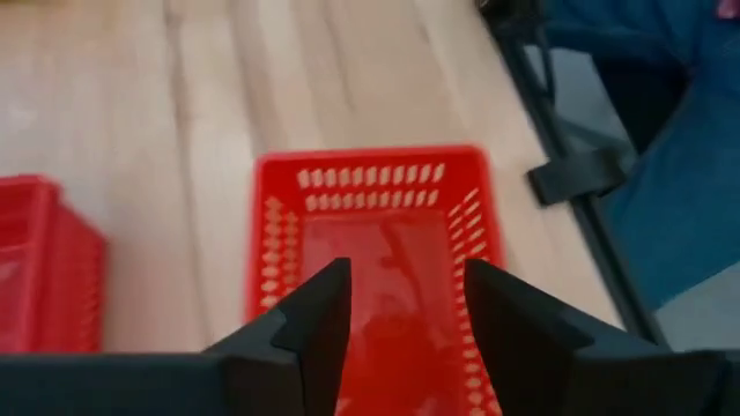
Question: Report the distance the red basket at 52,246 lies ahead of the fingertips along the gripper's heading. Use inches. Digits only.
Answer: 2.7

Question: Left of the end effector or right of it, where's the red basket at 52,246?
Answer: left

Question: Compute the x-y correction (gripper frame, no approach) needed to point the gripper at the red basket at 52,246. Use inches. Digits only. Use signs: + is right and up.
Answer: [-6.6, -0.9]

